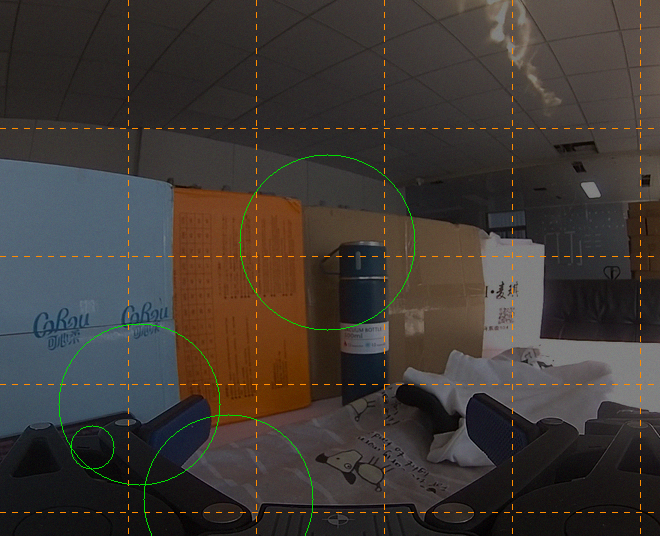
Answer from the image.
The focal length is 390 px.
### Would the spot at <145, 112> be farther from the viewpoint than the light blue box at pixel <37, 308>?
Yes.

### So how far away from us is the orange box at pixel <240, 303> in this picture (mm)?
Around 471 millimeters.

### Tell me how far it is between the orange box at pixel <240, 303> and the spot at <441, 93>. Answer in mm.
Close to 3485 millimeters.

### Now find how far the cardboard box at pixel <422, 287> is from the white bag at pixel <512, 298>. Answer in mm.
Roughly 330 millimeters.

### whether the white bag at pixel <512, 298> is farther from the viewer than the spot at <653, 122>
No.

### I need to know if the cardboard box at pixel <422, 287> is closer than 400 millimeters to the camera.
No.

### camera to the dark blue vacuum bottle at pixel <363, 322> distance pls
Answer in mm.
499 millimeters.

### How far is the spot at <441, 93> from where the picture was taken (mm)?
3311 millimeters from the camera.

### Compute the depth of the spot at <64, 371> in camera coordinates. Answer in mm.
I'd say 263 millimeters.

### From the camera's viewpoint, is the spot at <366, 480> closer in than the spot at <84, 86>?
Yes.

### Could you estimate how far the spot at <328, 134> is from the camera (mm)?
I'd estimate 4419 millimeters.

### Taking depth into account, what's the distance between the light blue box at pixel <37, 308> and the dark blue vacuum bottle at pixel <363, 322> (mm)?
My estimate is 374 millimeters.

